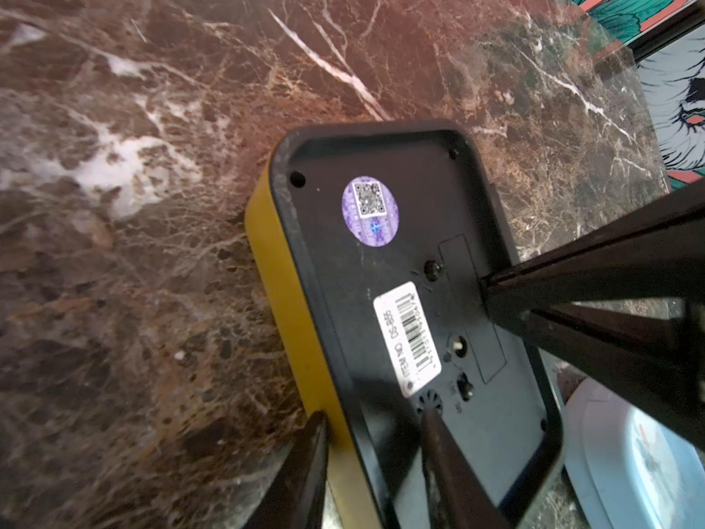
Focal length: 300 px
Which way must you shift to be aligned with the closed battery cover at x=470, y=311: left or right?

I'd say right.

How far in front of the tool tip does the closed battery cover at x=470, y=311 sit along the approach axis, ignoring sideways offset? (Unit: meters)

0.036 m forward.

